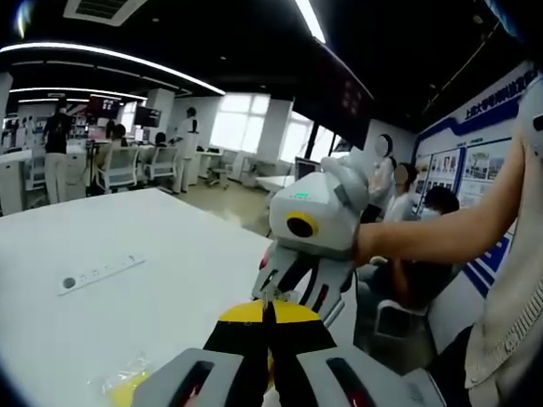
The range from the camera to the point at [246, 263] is 0.59 metres.
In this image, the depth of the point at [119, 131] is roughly 1.79 metres.
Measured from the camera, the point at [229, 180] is 5.16 metres away.
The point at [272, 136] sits 4.90 metres from the camera.
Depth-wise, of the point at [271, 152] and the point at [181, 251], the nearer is the point at [181, 251].
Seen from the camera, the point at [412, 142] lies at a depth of 3.55 metres.
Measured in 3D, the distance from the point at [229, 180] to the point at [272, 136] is 1.63 metres.
